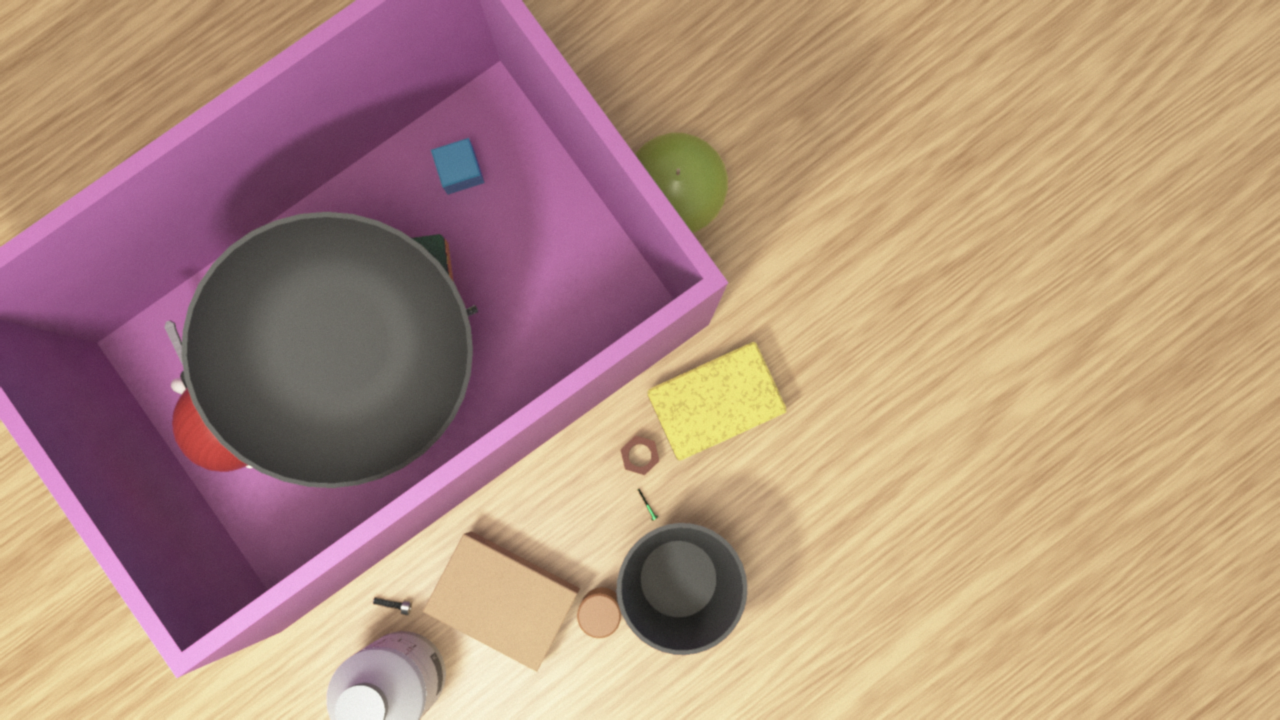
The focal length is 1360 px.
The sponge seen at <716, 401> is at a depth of 96.1 centimetres.
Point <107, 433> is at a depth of 88.3 centimetres.
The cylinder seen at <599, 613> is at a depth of 92.1 centimetres.
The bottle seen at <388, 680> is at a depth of 85.1 centimetres.
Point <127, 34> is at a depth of 101.3 centimetres.
